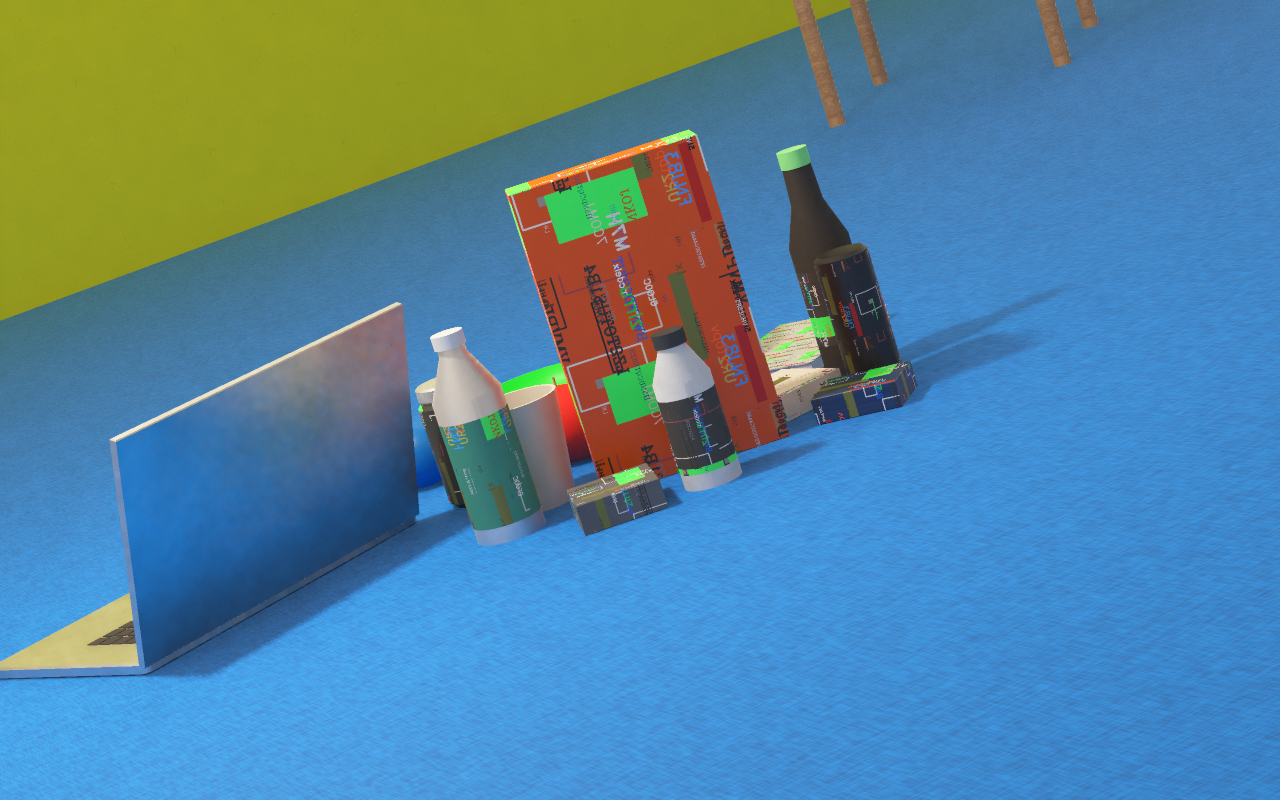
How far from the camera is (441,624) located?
7.414 ft

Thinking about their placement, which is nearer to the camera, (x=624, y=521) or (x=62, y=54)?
(x=624, y=521)

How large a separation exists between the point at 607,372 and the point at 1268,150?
1.024m

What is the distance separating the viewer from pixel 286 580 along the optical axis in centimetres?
251.1

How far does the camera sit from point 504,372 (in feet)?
10.702

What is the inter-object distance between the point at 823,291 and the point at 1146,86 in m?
1.432

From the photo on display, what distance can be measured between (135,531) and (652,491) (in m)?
0.447

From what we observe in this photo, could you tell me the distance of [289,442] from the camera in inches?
97.27

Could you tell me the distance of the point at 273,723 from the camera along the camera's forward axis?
83.91 inches

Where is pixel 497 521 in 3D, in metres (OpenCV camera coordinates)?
(-0.128, 0.109, 2.456)

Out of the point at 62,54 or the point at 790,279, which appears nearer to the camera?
the point at 790,279

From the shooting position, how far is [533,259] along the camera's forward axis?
2.462 meters

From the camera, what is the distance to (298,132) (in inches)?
226.86

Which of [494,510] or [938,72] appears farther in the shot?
[938,72]

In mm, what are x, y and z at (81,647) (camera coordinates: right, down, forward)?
(-514, 228, 2519)

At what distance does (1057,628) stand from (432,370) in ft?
5.687

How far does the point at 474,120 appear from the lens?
19.506 feet
